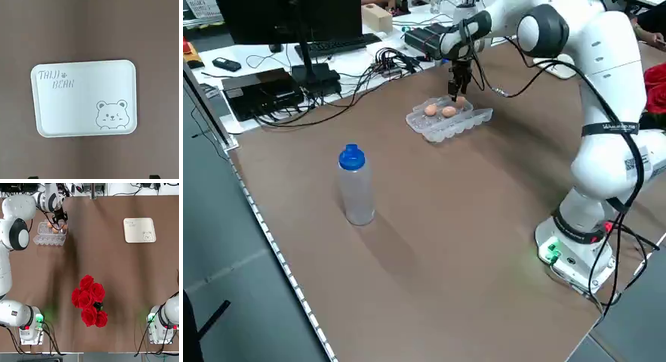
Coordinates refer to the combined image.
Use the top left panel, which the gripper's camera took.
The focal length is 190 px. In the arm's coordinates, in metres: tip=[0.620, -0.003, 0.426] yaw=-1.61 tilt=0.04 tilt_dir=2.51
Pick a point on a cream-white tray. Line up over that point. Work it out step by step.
Cream-white tray: at (83, 98)
Where the gripper would land: (107, 108)
Offset right in the image ≈ -0.070 m
Offset up in the image ≈ 0.032 m
Image right, in the arm's axes = (cos(yaw), sin(yaw)) = (cos(-1.61), sin(-1.61)) = (-0.039, -0.999)
Image up, in the arm's axes = (-sin(yaw), cos(yaw)) = (0.999, -0.039)
Move = offset right * image right + offset up * image up = -0.070 * (-0.039, -0.999) + 0.032 * (0.999, -0.039) = (0.035, 0.069) m
Target = tip + move = (0.620, -0.003) + (0.035, 0.069) = (0.655, 0.066) m
Distance to move = sqrt(0.035^2 + 0.069^2) = 0.077 m
Lined up before moving (within 0.02 m)? 0.077 >= 0.02, so no
